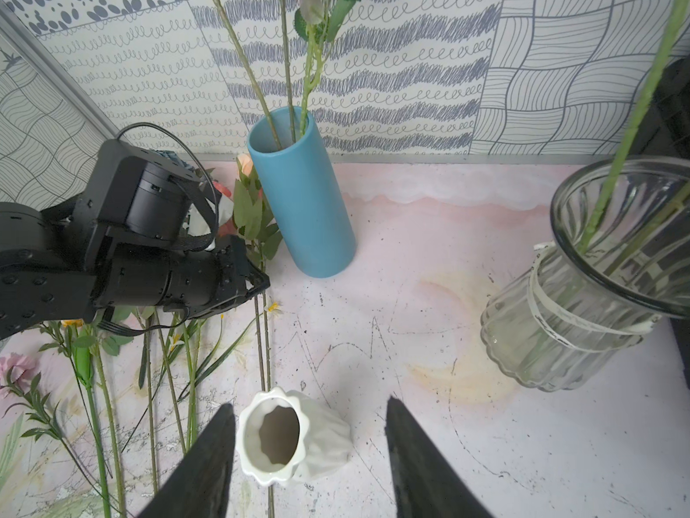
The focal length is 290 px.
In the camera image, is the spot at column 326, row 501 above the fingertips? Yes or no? no
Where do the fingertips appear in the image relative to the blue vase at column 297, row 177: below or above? below
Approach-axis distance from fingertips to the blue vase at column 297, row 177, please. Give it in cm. about 22.7 centimetres
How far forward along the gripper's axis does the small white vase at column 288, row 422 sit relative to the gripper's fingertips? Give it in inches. about 2.9 inches
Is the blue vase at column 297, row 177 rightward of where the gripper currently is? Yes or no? no
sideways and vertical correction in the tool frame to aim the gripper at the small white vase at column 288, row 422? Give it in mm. 14 millimetres to the left; 107 millimetres down
